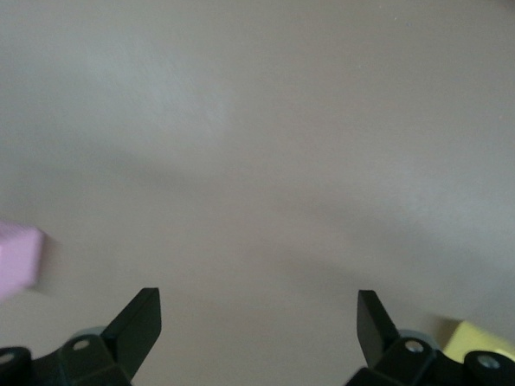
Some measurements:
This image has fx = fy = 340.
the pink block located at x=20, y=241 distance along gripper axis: 7 in.
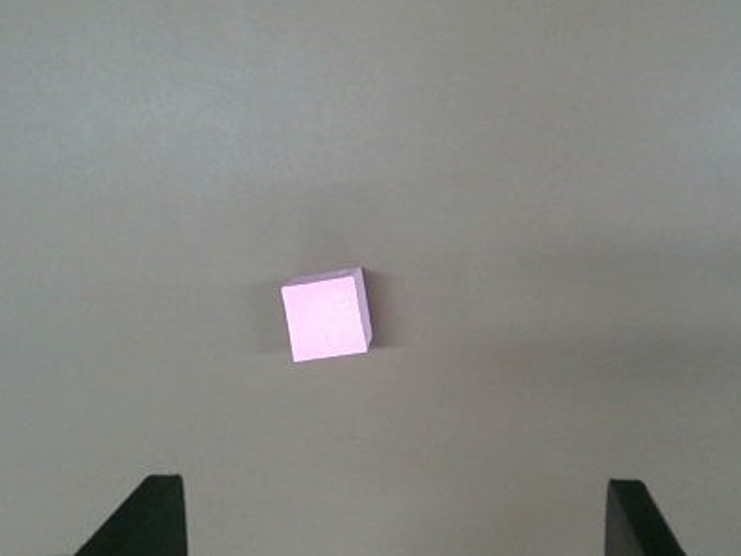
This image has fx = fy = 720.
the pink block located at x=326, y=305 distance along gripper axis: 16 in.
